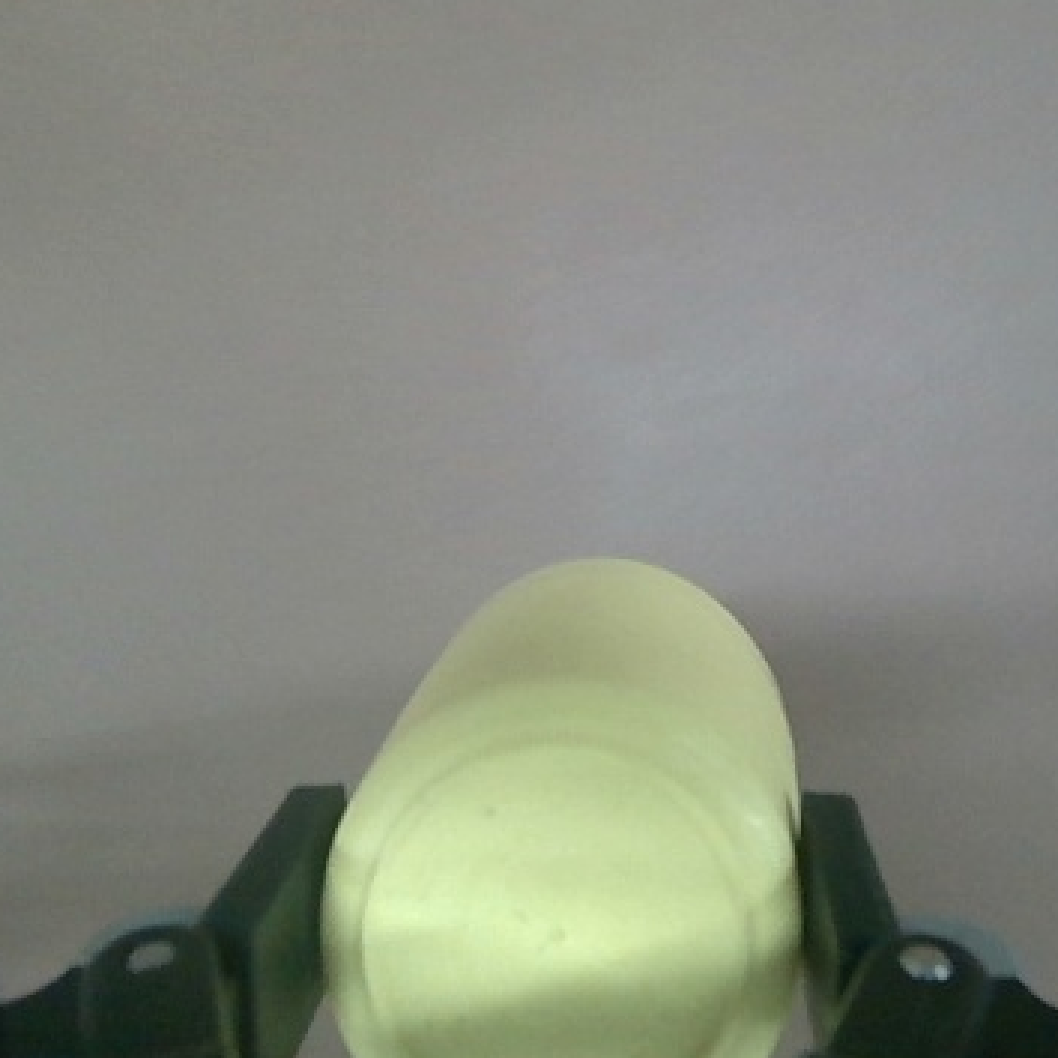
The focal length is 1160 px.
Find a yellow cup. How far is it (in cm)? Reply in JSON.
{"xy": [566, 907], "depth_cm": 13.2}
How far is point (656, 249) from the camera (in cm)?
37.9
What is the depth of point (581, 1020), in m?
0.131
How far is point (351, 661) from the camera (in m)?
0.377
